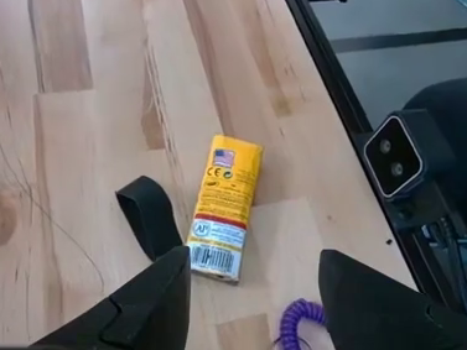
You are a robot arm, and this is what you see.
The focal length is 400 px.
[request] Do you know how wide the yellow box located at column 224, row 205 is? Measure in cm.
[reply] approx. 3.3cm
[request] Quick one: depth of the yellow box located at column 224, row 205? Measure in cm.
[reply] approx. 25.1cm
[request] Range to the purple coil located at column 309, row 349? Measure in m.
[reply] approx. 0.232m
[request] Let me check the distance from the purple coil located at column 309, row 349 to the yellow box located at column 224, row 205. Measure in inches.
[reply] approx. 3.9in
